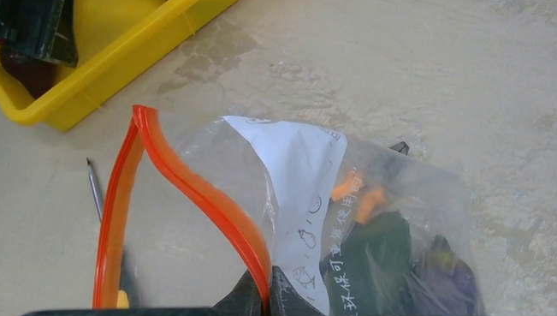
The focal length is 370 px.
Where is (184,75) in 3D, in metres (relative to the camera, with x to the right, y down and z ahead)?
(-0.099, -0.086, 0.394)

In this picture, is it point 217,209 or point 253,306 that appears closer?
point 253,306

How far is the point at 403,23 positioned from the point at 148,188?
30.8 centimetres

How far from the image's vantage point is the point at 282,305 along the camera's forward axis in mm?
92

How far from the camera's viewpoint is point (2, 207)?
0.361 meters

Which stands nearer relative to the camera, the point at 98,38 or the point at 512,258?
the point at 512,258

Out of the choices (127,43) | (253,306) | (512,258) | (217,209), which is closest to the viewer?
(253,306)

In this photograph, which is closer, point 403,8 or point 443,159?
point 443,159

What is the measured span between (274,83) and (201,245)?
0.575ft

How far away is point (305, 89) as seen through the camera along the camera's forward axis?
37.8cm

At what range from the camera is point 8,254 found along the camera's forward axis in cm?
34.5

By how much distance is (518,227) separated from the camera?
31.8 cm

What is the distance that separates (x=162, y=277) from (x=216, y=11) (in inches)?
10.92

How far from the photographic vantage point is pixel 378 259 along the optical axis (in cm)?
29.2

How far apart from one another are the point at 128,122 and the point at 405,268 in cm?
29.7

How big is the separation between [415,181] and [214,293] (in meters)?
0.203

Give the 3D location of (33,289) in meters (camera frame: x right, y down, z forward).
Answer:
(-0.229, 0.123, 0.332)

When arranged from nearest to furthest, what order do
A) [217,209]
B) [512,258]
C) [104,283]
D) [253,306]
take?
[253,306] < [217,209] < [104,283] < [512,258]

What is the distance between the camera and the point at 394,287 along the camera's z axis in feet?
0.928

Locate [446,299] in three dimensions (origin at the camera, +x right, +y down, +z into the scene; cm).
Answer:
(13.2, 11.1, 28.6)

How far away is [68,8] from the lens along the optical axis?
33.6 cm

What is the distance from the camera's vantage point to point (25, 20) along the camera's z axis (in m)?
0.291

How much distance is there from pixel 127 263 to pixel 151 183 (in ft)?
0.254
